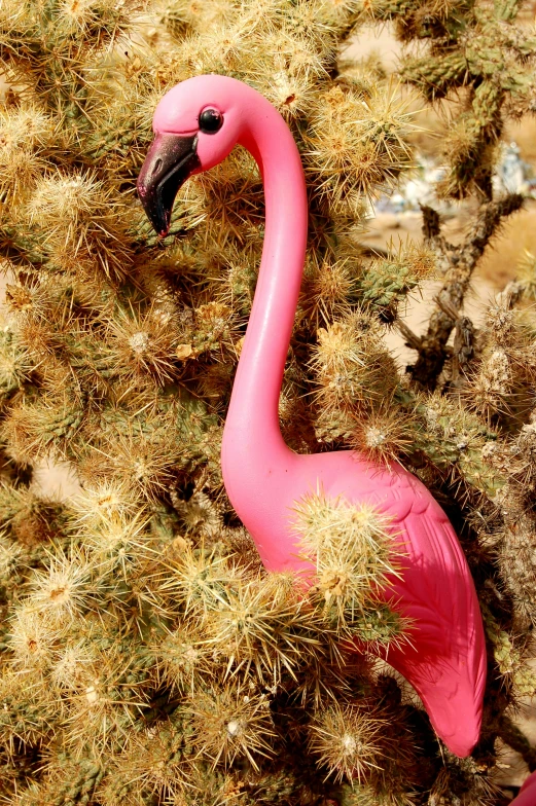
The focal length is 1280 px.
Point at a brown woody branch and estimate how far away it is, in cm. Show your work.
Location: (454, 280)
Endpoints: (419, 385), (491, 202)
Size in pixels = sqrt((491 - 419)^2 + (385 - 202)^2) = 197 px
True size ≈ 20.0 cm
Distance from the camera = focal length * true size / size in pixels = 1280 * 20.0 / 197 = 129.9 cm
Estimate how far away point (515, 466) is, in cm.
102.0
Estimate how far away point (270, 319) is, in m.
0.963
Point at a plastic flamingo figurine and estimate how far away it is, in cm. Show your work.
Location: (256, 399)
Endpoints: (179, 85), (467, 754)
Size in pixels = sqrt((467 - 179)^2 + (754 - 85)^2) = 728 px
True size ≈ 55.0 cm
Distance from the camera = focal length * true size / size in pixels = 1280 * 55.0 / 728 = 96.7 cm
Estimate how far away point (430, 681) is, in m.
1.040
